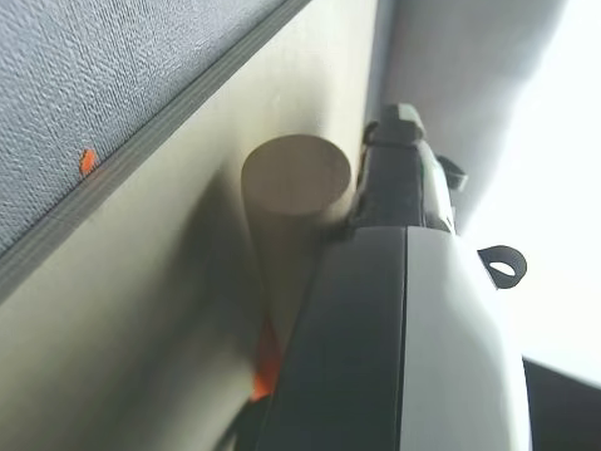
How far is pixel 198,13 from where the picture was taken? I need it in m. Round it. Around 0.09m.
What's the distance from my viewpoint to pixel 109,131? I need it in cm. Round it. Around 7cm.
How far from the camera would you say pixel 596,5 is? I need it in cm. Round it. Around 25cm.
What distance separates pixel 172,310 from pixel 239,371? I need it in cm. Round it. Around 6cm.
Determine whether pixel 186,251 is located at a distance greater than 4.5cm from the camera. Yes.
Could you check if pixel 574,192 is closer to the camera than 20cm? No.
